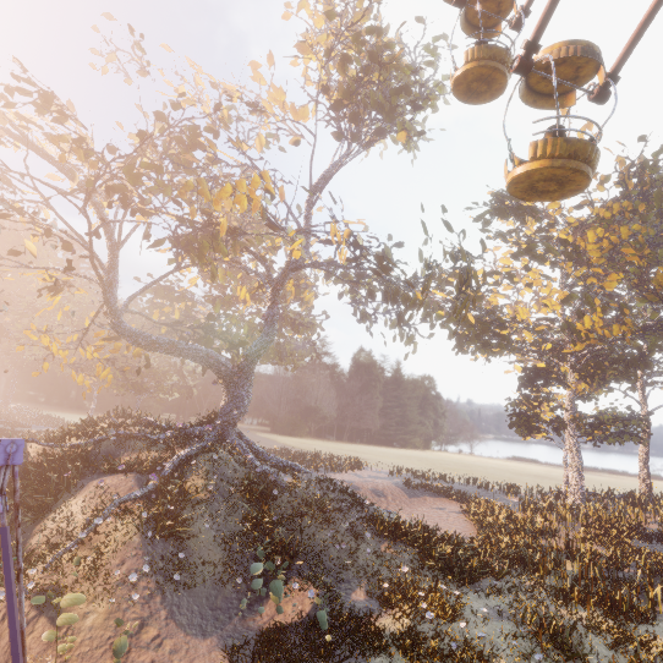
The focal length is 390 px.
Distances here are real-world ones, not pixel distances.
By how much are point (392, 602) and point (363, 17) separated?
28156mm

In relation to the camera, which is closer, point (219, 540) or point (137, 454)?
point (219, 540)

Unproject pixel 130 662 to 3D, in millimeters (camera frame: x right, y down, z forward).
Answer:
(-5691, 9389, 10625)

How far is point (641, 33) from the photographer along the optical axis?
8.00 m

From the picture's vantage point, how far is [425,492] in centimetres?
3580

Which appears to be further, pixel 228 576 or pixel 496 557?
pixel 496 557

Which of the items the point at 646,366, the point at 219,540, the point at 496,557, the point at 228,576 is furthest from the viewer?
the point at 646,366

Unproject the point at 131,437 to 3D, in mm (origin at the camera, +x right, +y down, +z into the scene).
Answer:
(-10797, 5794, 20983)

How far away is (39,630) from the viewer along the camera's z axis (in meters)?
10.9

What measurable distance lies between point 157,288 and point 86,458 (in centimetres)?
2976

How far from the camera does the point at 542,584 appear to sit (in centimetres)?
1642

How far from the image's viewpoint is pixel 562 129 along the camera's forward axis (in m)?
7.67

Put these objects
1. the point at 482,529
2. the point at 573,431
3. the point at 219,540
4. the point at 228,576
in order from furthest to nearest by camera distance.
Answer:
1. the point at 573,431
2. the point at 482,529
3. the point at 219,540
4. the point at 228,576

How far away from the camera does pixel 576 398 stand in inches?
1330

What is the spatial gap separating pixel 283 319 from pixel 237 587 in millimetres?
36749

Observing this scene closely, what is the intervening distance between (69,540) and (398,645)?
40.7 feet

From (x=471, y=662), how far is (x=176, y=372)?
51.9 m

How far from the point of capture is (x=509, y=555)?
1947 centimetres

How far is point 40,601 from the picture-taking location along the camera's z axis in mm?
9640

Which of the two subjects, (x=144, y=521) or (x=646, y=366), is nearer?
(x=144, y=521)

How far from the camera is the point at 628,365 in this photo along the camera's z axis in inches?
1160

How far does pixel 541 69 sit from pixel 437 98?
20.2 metres

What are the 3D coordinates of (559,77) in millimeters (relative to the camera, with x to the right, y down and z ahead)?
(4926, -5435, 8708)
